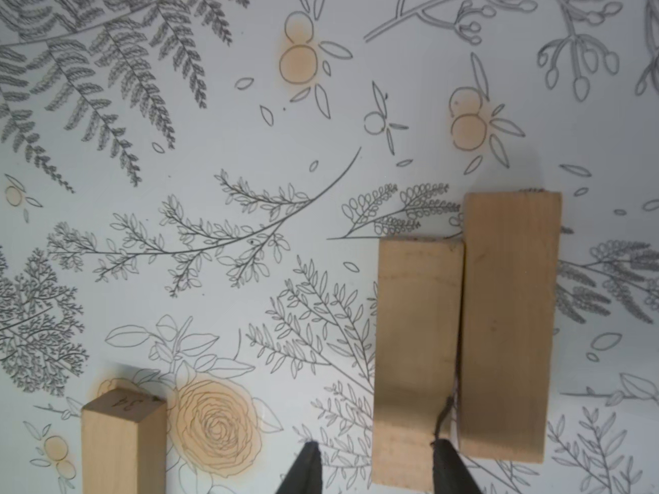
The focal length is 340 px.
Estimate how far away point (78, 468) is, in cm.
15.3
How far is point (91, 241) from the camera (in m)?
0.134
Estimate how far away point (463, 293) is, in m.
0.103
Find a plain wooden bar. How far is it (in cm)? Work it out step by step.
Position in the image: (510, 234)
Edges: (502, 459), (513, 192)
Span in pixels = sqrt((513 - 502)^2 + (459 - 192)^2) = 267 px
True span ≈ 7.5 cm
Depth = focal length * true span / span in pixels = 340 * 7.5 / 267 = 9.6 cm
